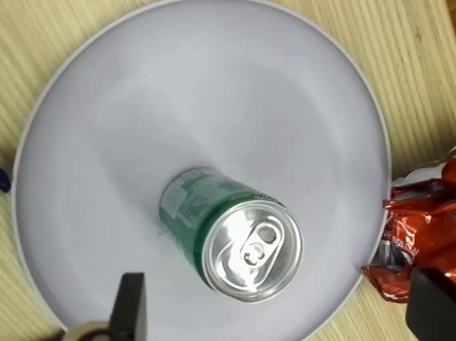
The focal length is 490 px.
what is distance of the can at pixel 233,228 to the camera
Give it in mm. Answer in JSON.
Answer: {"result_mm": 240}
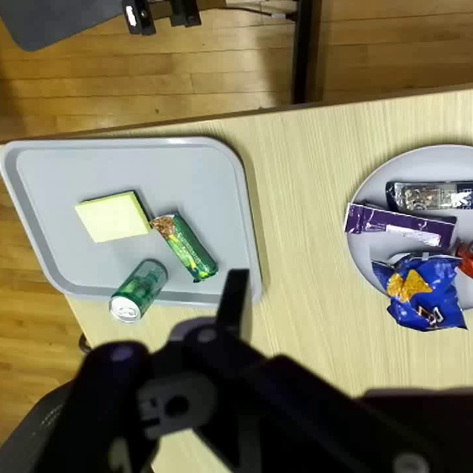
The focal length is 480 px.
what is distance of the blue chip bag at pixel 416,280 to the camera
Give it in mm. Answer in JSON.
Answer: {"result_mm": 647}
